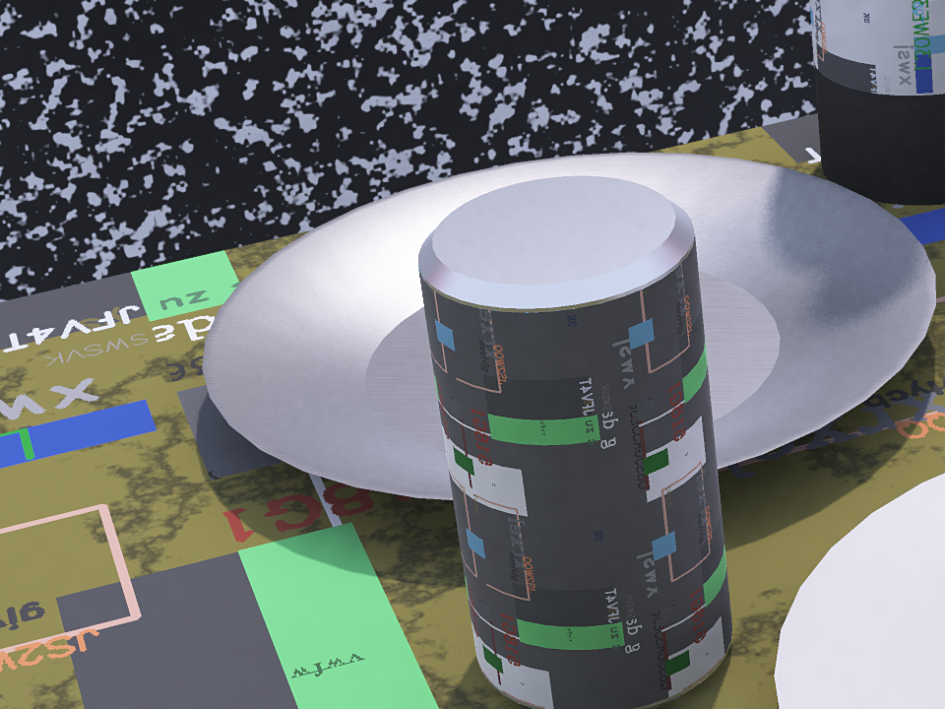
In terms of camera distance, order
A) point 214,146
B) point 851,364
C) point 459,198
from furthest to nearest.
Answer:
1. point 214,146
2. point 459,198
3. point 851,364

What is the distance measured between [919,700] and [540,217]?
14.7 cm

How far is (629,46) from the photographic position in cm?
125.4

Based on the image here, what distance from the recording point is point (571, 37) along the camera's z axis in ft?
4.081

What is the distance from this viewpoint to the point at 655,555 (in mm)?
644

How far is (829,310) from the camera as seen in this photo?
820mm

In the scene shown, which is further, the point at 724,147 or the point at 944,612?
the point at 724,147

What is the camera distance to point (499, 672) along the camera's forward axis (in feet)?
2.201

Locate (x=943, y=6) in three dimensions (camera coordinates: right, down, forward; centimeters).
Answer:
(15.2, -11.2, 86.3)

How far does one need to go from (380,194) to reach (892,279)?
0.471m

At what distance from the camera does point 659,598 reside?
0.649 m

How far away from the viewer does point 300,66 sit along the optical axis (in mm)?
1214

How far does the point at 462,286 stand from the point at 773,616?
14.0 centimetres

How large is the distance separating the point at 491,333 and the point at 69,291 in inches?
13.30

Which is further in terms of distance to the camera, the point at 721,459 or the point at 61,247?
the point at 61,247

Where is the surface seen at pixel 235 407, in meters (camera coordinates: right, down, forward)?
(-0.070, 0.016, 0.791)

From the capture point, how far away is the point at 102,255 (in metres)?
1.228
